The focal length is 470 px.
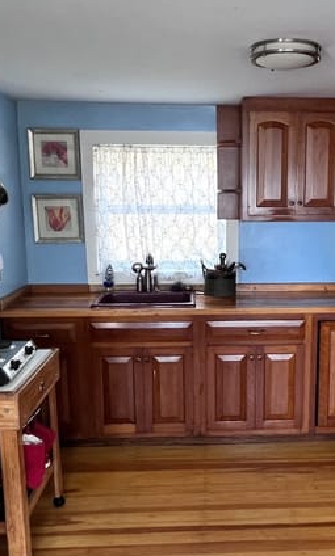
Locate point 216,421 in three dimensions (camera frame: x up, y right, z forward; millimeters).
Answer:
(-898, 308, 2929)

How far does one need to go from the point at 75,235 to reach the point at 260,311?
1.37 m

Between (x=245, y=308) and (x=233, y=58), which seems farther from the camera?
(x=245, y=308)

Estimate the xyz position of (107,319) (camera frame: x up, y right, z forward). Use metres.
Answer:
(-0.25, -0.35, 2.82)

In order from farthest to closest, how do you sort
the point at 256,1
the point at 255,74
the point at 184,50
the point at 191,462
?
the point at 191,462, the point at 255,74, the point at 184,50, the point at 256,1

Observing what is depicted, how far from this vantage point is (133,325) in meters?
2.82

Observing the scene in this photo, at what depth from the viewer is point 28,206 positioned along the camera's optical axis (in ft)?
10.6

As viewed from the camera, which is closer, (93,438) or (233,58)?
(233,58)

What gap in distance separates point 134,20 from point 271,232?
1.90 meters

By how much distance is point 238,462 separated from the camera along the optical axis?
279 cm

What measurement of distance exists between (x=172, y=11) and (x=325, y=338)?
79.1 inches

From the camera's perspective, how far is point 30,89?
2.79 metres

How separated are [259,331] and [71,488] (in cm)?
138

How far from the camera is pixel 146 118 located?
315cm

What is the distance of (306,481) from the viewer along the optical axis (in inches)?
101

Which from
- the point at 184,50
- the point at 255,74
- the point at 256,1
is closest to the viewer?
the point at 256,1

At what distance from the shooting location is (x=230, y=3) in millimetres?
1465

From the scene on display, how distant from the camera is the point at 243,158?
2.92 m

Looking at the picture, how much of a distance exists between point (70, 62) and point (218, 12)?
34.8 inches

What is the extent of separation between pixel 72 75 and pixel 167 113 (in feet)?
2.89

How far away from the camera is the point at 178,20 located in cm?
162

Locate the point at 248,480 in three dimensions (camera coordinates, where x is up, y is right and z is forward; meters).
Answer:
(-1.13, 0.46, 2.61)

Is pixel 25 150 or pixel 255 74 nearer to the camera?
pixel 255 74
